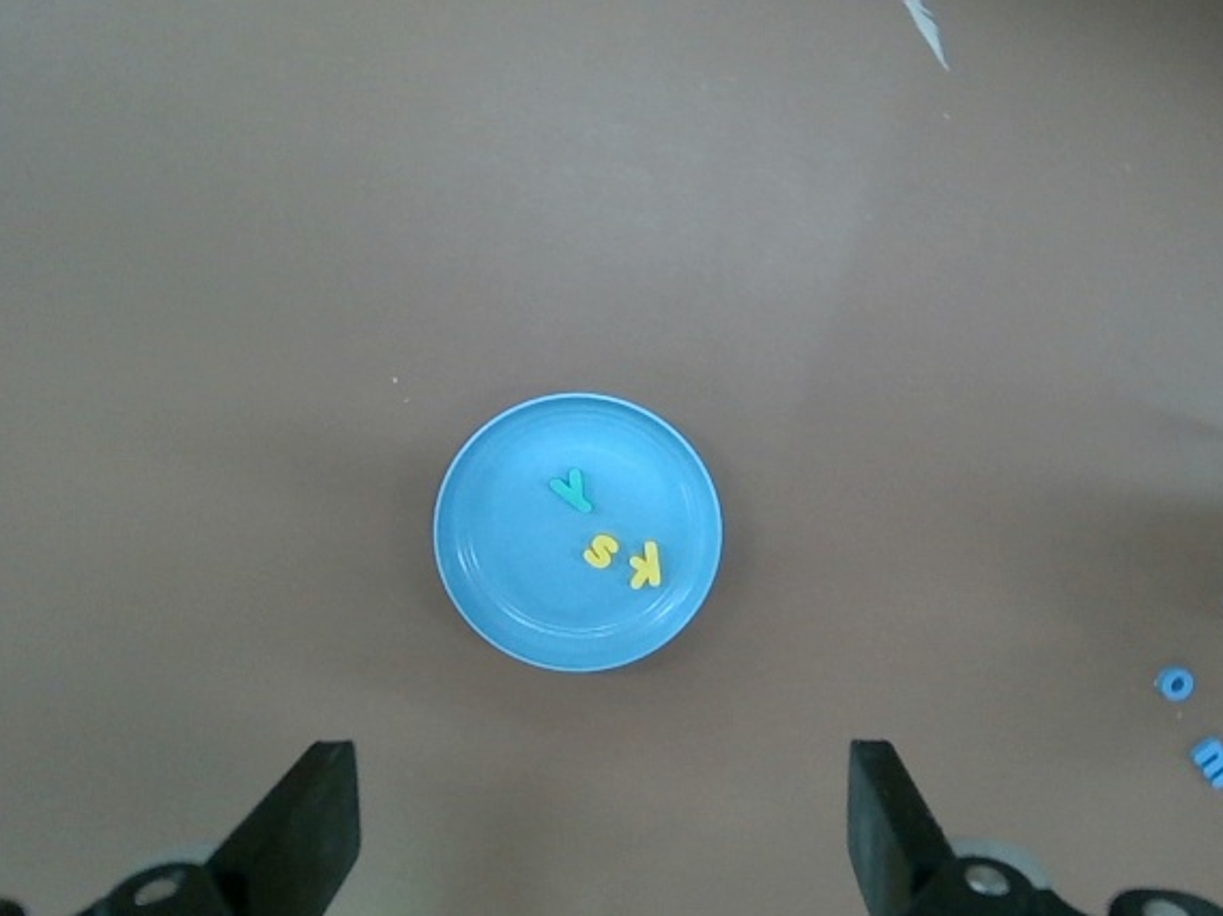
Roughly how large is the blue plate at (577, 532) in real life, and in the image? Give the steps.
True span ≈ 19.8 cm
Opposite edges: (435, 532), (721, 532)
Span in pixels = 721 − 435 = 286 px
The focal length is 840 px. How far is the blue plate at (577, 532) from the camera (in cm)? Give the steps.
Depth = focal length × true span ÷ span in pixels = 840 × 19.8 ÷ 286 = 58.2 cm
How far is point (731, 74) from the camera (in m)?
0.56
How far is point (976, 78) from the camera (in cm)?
56.3
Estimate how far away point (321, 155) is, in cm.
55.1
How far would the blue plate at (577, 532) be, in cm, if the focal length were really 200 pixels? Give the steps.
Depth = focal length × true span ÷ span in pixels = 200 × 19.8 ÷ 286 = 13.8 cm
